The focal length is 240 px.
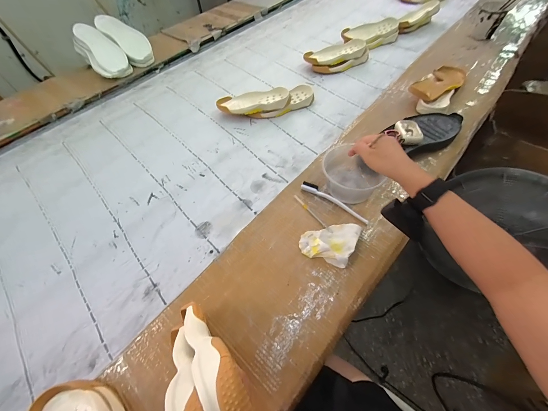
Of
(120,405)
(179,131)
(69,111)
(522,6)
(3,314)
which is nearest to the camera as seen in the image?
(120,405)

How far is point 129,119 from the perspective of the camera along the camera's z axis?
0.83 metres

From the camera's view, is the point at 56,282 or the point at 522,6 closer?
the point at 56,282

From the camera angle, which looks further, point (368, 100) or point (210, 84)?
point (210, 84)

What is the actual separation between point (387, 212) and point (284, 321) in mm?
253

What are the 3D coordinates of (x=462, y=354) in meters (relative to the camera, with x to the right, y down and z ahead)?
(0.750, 0.592, 0.950)

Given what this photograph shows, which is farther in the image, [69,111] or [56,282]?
[69,111]

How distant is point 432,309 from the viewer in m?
1.04

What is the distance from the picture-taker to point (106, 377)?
38.5 centimetres

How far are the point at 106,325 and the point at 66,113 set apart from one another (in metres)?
0.81

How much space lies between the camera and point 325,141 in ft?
2.37

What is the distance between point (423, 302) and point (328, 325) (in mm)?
895

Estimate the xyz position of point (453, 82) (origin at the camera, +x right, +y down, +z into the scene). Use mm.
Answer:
(552, -379, 733)

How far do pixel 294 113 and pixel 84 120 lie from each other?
744 mm

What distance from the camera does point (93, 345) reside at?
44.9cm

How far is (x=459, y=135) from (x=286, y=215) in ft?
1.75

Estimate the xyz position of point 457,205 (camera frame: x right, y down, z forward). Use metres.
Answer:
(0.257, 0.000, 0.334)

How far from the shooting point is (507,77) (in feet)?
2.52

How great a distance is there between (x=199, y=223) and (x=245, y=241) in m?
0.14

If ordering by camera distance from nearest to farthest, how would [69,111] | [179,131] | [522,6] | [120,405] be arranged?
1. [120,405]
2. [179,131]
3. [69,111]
4. [522,6]

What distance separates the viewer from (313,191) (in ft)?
1.83

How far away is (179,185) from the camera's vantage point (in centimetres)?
64.7

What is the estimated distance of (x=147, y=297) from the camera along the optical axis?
486 mm
